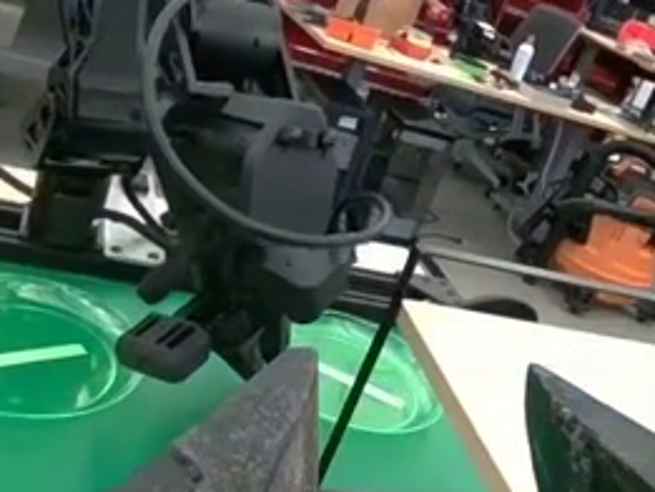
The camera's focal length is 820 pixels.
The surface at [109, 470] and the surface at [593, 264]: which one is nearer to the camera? surface at [109, 470]
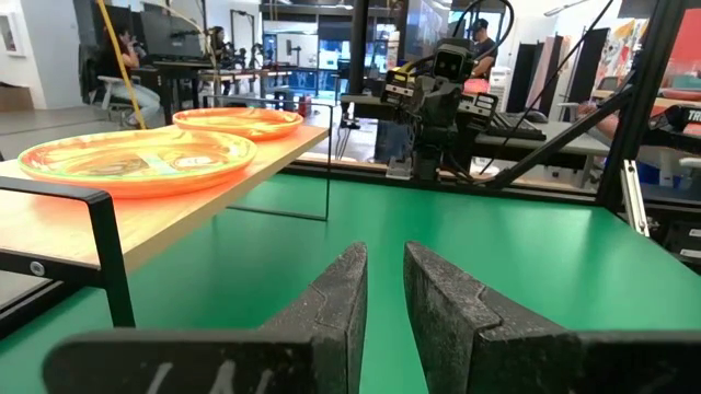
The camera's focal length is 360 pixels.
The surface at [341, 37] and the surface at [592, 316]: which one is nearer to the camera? surface at [592, 316]
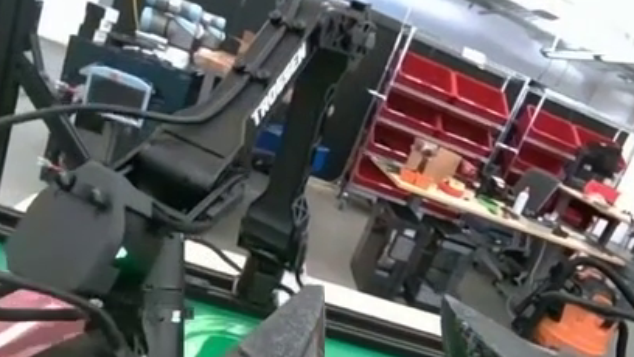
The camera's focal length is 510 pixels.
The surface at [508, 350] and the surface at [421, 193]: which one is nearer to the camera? surface at [508, 350]
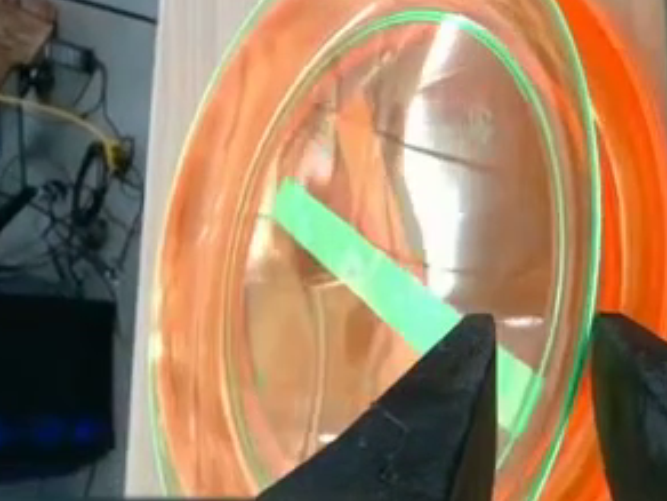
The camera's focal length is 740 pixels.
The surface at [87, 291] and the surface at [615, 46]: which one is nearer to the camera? surface at [615, 46]
